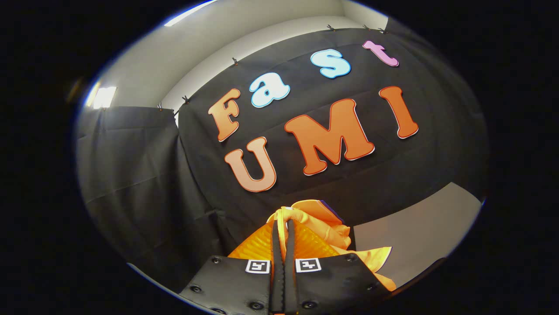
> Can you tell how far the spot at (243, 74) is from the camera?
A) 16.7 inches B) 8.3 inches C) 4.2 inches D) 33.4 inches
D
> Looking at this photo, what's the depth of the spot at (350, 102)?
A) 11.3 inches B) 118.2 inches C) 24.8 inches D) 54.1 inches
C
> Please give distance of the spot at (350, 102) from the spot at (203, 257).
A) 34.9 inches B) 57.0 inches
B
